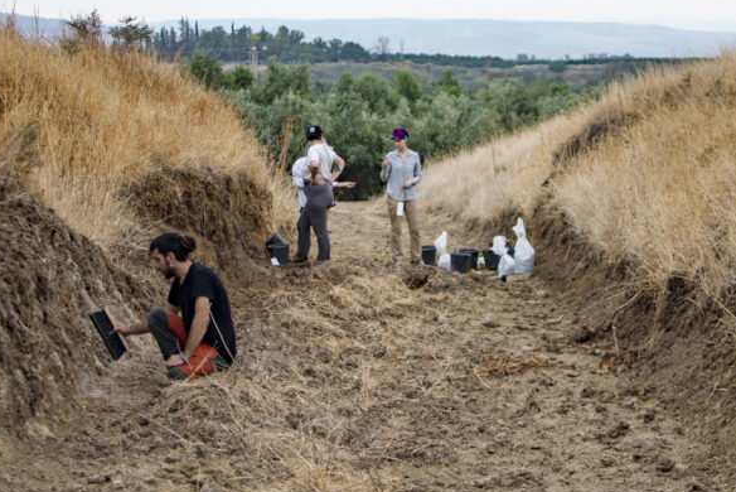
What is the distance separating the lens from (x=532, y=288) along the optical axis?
14.5m

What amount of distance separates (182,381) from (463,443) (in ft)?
6.76

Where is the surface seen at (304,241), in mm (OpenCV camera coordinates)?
(-864, -65, 14631)

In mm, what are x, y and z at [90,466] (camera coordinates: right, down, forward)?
(-1593, 1256, 6291)

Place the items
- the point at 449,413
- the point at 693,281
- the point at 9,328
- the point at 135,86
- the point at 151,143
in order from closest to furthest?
the point at 9,328, the point at 449,413, the point at 693,281, the point at 151,143, the point at 135,86

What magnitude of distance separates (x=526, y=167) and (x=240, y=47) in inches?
2004

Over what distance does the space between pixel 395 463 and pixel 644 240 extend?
5.40m

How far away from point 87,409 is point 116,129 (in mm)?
5289

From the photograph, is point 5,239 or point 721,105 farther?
point 721,105

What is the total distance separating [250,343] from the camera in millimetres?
9679

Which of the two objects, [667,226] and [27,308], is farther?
[667,226]

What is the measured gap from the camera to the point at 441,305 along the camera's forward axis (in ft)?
42.0

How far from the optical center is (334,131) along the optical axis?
129 ft

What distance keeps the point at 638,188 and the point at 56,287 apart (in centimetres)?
793

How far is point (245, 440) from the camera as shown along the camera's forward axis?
6.94m

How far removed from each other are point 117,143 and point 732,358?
668 cm

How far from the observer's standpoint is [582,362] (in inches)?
397

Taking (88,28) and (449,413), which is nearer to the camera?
(449,413)

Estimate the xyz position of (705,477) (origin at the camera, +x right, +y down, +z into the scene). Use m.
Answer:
(2.15, 1.47, 6.92)

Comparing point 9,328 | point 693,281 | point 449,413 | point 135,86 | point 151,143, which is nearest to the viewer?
point 9,328

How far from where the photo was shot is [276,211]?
17055 mm

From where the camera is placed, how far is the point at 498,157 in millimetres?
26610

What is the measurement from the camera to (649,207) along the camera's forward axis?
12.3 metres
